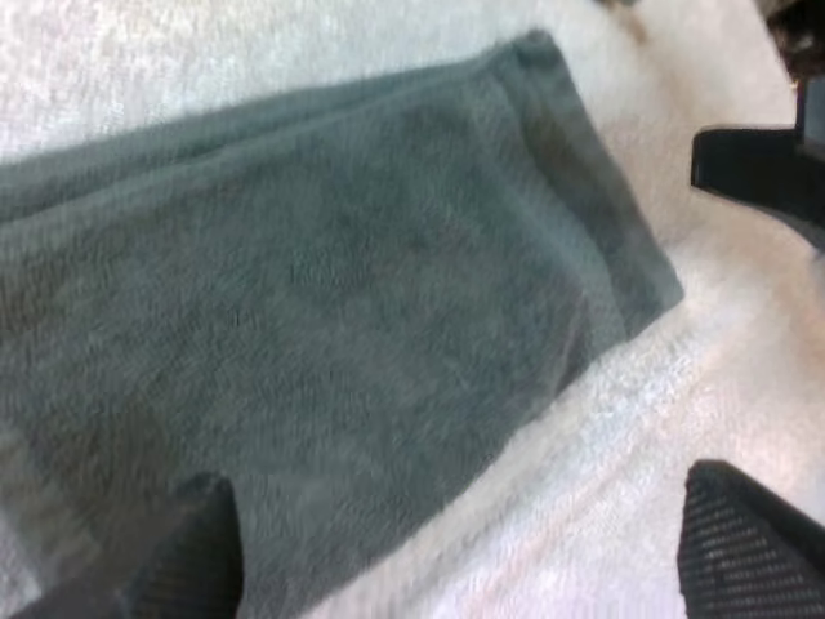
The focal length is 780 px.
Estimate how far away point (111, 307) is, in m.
0.219
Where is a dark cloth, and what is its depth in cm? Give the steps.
Pixel: (313, 295)
Edge pixels: (277, 98), (392, 549)
Size in the image = √((392 − 277)² + (549 − 98)²) = 465 px
Physical size ≈ 15.5 cm
Distance from the camera = focal length × physical size / size in the image = 780 × 15.5 / 465 = 26.0 cm
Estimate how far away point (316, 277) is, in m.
0.262
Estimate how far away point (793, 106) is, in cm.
51.2
